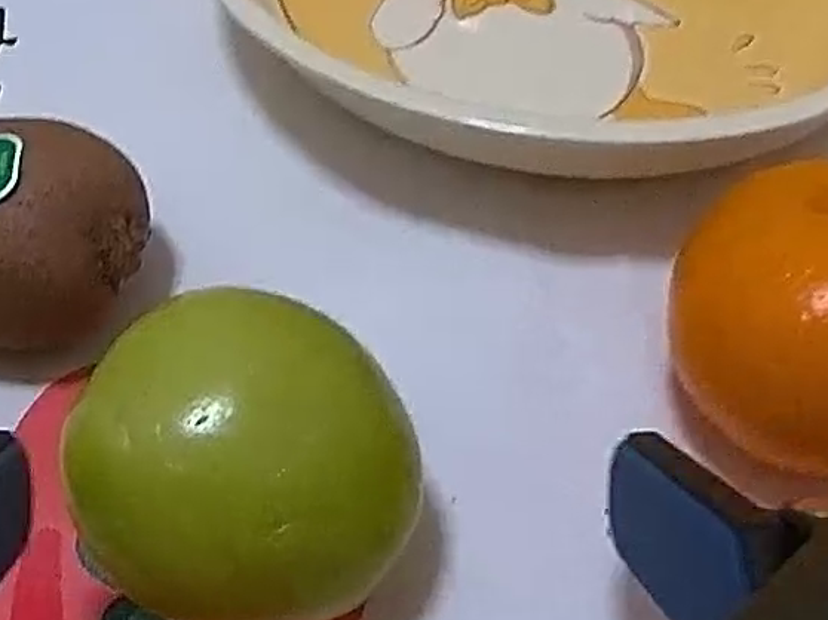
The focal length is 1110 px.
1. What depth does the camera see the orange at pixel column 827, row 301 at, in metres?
Approx. 0.164 metres.
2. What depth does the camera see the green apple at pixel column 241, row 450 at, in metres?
Approx. 0.156 metres.
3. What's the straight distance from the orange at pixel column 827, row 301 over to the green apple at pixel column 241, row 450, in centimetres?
Approx. 9.6 centimetres.
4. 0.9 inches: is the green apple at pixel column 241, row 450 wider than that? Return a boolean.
True
